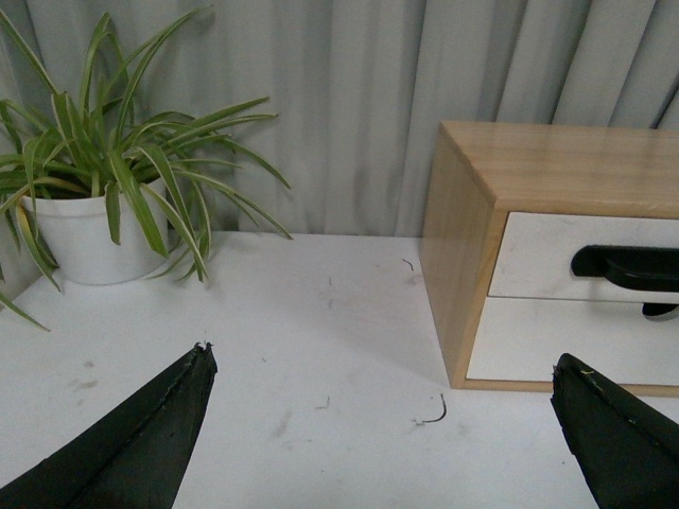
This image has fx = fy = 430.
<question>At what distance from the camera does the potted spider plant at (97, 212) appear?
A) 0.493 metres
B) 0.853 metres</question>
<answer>A)</answer>
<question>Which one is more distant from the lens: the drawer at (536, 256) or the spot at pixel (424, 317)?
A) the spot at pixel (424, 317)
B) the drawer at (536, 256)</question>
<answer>A)</answer>
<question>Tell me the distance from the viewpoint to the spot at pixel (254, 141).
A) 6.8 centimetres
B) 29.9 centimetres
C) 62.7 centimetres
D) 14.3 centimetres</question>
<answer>C)</answer>
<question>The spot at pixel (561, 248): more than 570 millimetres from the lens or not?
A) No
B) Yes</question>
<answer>A)</answer>
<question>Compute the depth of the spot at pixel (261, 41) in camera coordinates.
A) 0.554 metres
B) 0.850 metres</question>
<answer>A)</answer>
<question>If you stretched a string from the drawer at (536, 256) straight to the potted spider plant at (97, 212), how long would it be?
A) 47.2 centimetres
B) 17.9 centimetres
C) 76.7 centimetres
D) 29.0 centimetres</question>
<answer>A)</answer>
